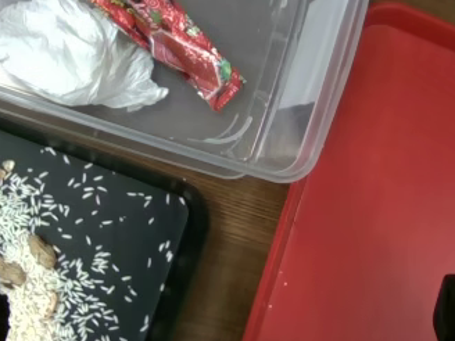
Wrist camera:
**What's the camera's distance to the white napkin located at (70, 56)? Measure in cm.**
Around 27.8 cm.

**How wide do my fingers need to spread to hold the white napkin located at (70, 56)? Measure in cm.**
Around 6.6 cm.

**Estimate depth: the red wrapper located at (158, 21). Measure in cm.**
Around 31.8 cm.

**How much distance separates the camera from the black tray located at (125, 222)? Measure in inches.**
Around 12.5 in.

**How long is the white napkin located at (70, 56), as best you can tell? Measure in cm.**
Around 10.0 cm.

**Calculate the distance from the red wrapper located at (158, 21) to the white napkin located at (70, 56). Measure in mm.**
Around 71 mm.

